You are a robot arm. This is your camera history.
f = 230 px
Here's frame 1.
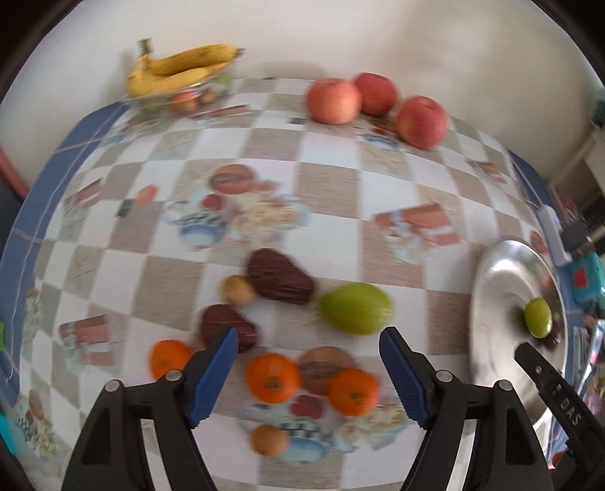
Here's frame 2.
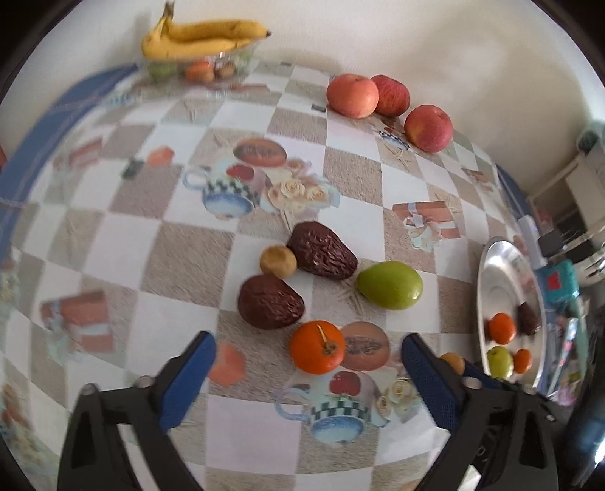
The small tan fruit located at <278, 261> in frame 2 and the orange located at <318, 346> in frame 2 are 2.4 inches apart.
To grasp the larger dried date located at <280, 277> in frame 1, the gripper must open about 1.3 inches.
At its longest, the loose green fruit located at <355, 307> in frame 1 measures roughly 2.2 inches.
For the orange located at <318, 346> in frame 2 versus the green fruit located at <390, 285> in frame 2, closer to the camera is the orange.
